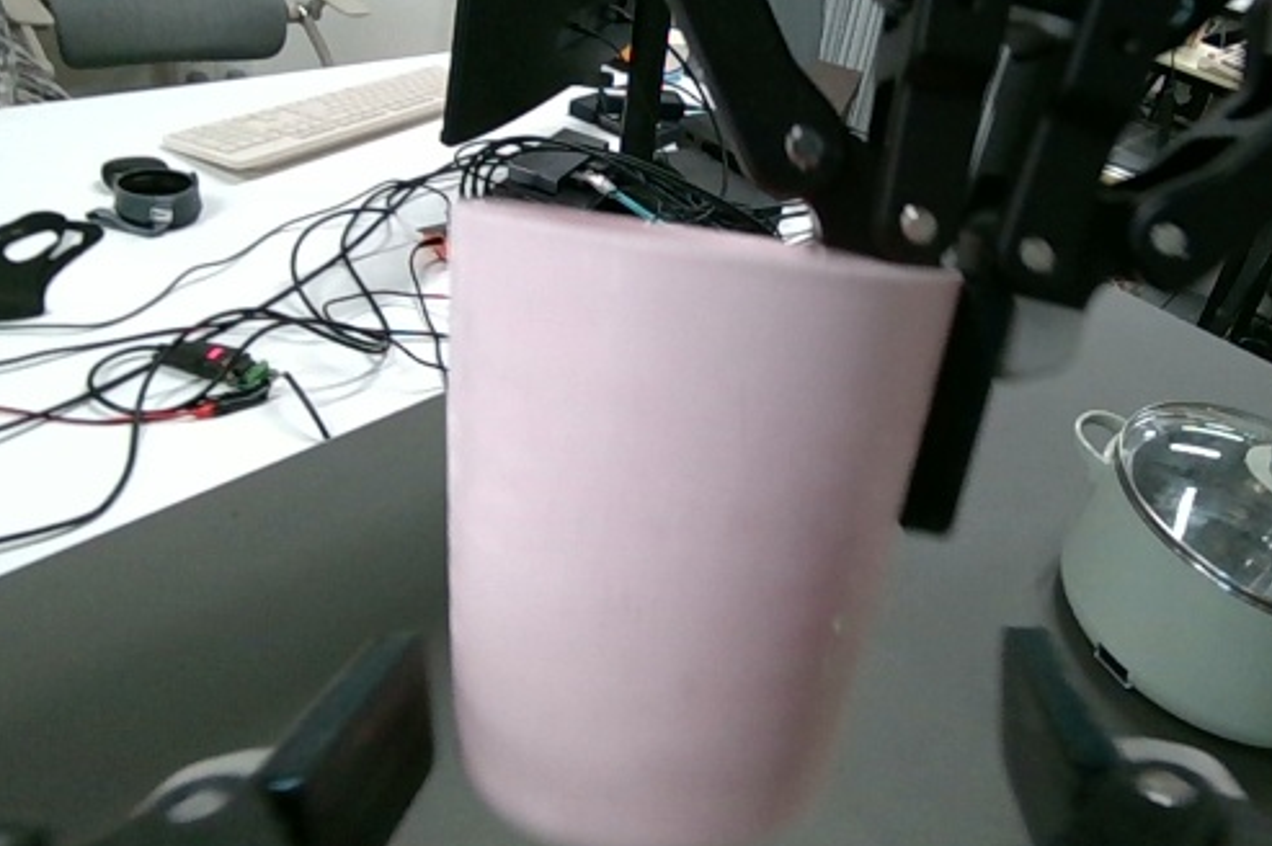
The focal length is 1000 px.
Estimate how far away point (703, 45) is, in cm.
13.8
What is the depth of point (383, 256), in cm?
101.1
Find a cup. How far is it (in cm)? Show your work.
Position in the image: (672, 524)
Endpoints: (447, 514), (877, 571)
Size in the image = sqrt((877 - 447)^2 + (571 - 514)^2) = 434 px
True size ≈ 5.5 cm
Distance = focal length * true size / size in the image = 1000 * 5.5 / 434 = 12.7 cm
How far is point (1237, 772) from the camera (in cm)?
68.5
